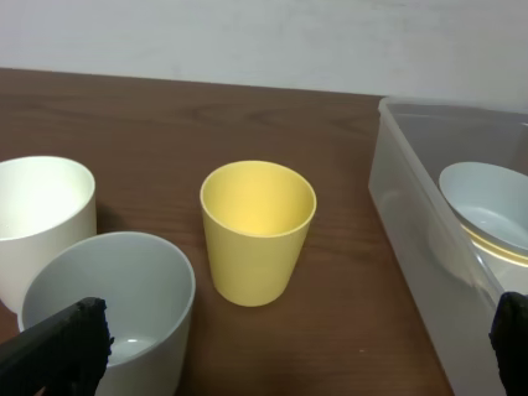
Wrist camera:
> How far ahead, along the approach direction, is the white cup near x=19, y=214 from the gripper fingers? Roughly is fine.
16 centimetres
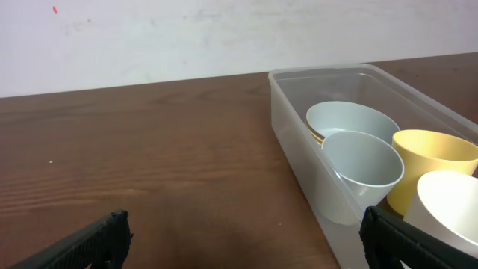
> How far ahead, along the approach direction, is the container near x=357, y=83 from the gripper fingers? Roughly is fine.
33 centimetres
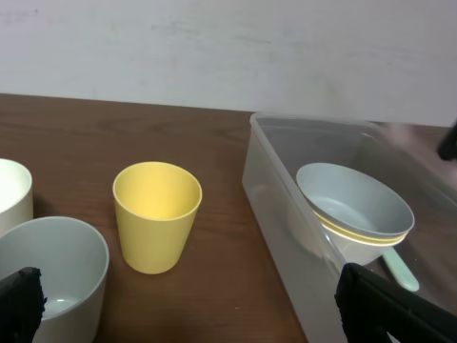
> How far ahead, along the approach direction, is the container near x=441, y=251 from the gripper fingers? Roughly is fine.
17 centimetres
